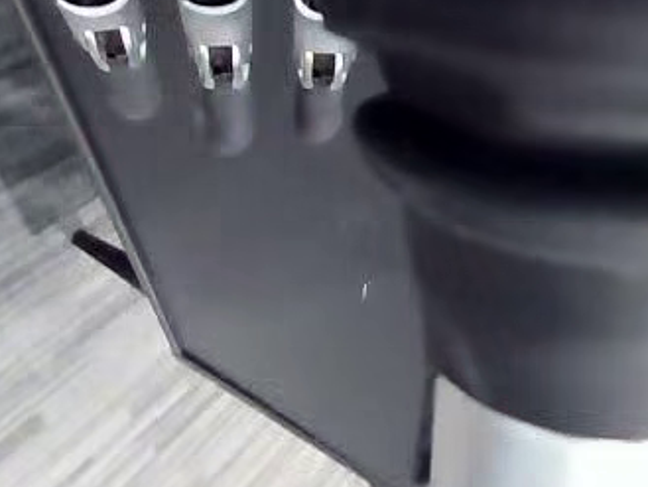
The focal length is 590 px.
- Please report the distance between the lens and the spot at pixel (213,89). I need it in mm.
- roughly 158 mm
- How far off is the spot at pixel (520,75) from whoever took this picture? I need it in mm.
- roughly 64 mm
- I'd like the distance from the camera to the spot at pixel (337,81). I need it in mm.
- roughly 158 mm
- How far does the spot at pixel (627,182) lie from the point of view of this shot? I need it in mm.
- roughly 66 mm
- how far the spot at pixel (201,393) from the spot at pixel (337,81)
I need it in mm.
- roughly 913 mm
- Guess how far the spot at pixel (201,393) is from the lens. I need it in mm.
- roughly 999 mm
